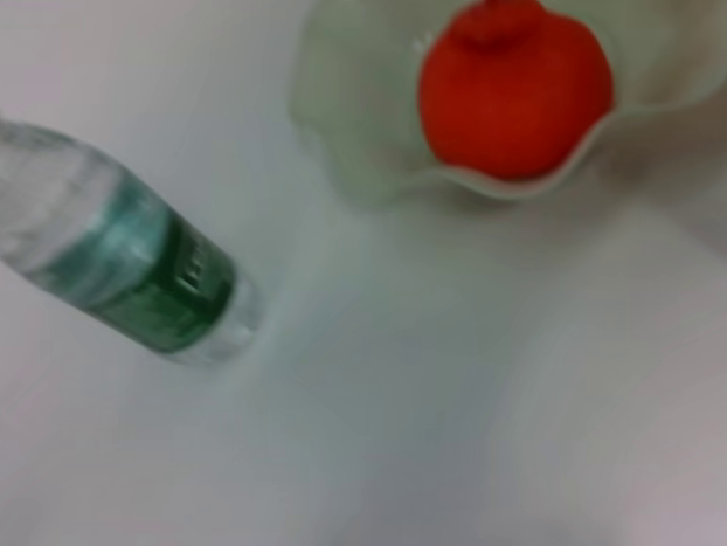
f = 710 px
<question>Could you work out the distance between the surface at [106, 533] and the surface at [76, 85] in cm? Leave out the unit.</question>
<answer>35.8</answer>
<question>From this vantage point, how far off is the surface at [76, 85] in cm? Leave out the unit.</question>
<answer>55.0</answer>
<question>Need depth of the surface at [106, 533] from the camera. I need it in cm. Leave out the unit.</question>
<answer>33.1</answer>
<question>Does the gap between the lens and the surface at [530, 271] exceed 50 cm? Write 1 for yes and 0 for no.</question>
<answer>0</answer>
<question>I'd like the distance from the camera to the surface at [11, 280]. I need it in cm. Leave out the unit.</question>
<answer>45.9</answer>
<question>What's the depth to the surface at [394, 489] in cm? Leave out the unit.</question>
<answer>28.4</answer>
